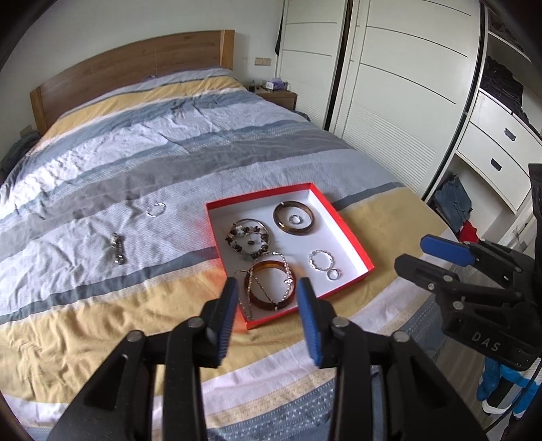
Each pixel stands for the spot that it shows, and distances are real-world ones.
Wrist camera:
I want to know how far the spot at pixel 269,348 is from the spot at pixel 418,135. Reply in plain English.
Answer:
The Euclidean distance from the spot at pixel 269,348 to the spot at pixel 418,135 measures 1.225 m.
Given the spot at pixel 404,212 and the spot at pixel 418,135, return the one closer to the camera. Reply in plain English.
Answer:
The spot at pixel 404,212 and the spot at pixel 418,135 differ in depth, and the closer of them is the spot at pixel 404,212.
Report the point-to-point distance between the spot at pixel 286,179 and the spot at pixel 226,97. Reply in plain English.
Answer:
The actual distance between the spot at pixel 286,179 and the spot at pixel 226,97 is close to 0.885 m.
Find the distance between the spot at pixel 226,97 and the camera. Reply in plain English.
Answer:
The depth of the spot at pixel 226,97 is 0.996 m.
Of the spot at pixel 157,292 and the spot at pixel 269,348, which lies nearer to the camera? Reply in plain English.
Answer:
Between the spot at pixel 157,292 and the spot at pixel 269,348, the one that comes first in depth is the spot at pixel 269,348.
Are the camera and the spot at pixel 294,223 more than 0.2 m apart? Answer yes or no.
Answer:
Yes
